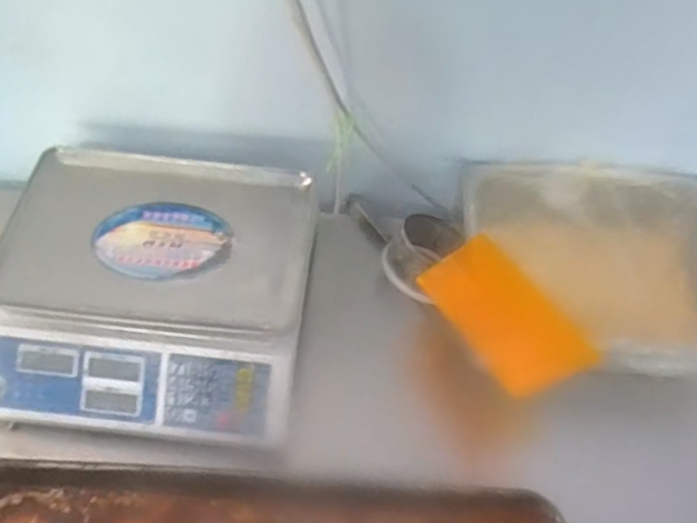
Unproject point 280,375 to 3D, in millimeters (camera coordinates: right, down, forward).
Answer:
(-72, 122, 692)

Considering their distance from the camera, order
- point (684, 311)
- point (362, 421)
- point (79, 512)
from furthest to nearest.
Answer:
point (362, 421)
point (684, 311)
point (79, 512)

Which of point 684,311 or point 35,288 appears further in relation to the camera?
point 684,311

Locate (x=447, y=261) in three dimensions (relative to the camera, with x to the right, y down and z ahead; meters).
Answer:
(0.112, 0.001, 0.736)

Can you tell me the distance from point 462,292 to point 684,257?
29.7 centimetres

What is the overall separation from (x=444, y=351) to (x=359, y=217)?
215 mm

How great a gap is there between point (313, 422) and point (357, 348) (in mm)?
119

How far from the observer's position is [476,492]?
65.7 centimetres

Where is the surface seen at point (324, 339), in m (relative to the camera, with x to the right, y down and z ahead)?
(-0.033, 0.109, 0.900)

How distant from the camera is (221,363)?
2.230 ft

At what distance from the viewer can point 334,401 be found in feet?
2.95

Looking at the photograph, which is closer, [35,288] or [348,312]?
[35,288]

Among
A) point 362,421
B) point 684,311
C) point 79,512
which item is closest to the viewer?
point 79,512

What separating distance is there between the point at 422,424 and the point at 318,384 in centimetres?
15.2

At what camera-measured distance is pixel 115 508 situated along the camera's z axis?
2.178 feet

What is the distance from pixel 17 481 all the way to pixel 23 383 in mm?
99

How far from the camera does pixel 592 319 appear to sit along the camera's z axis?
0.74 meters

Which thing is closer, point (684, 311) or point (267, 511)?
point (267, 511)

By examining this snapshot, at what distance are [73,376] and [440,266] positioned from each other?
1.356 feet

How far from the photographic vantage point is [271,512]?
66.5 cm

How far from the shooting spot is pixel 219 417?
0.68 m

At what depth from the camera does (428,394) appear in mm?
880

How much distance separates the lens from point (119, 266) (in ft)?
2.32
